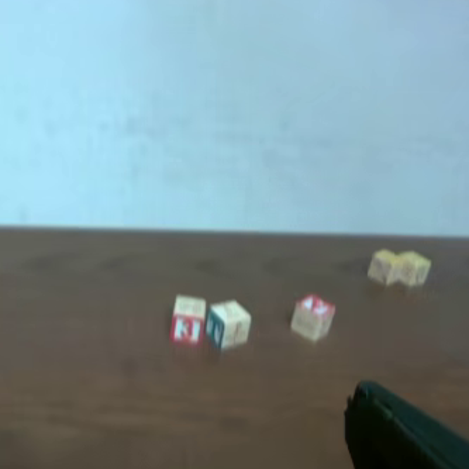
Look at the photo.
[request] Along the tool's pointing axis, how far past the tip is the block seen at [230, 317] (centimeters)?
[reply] 27.8 centimetres
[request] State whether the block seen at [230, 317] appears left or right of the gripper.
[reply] right
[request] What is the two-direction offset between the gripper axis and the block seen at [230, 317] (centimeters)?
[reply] 5.3 centimetres to the right and 17.7 centimetres down
